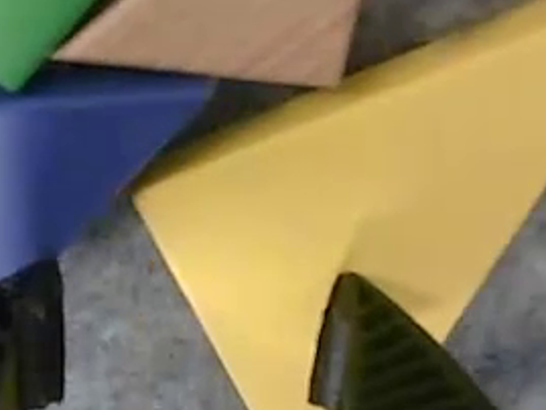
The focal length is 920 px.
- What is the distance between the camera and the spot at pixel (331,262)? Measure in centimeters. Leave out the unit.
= 13.0
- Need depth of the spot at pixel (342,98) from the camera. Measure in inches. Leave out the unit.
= 4.6
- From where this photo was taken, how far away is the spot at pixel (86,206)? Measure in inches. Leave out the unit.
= 4.6
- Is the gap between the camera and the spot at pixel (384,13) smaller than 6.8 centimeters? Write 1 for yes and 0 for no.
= 0
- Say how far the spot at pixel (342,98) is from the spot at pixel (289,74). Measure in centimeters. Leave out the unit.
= 0.8
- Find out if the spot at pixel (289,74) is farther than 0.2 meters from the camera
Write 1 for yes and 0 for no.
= 0
